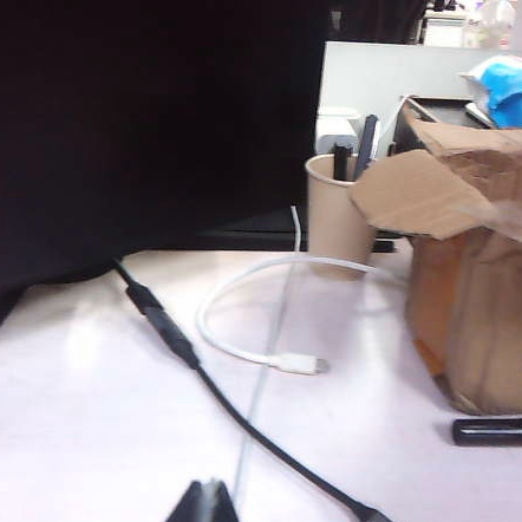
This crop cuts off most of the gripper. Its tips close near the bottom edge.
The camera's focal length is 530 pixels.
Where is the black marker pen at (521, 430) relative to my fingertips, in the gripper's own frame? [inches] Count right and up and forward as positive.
[+6.0, -5.4, +6.4]
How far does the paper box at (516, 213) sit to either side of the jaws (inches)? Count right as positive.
+4.9
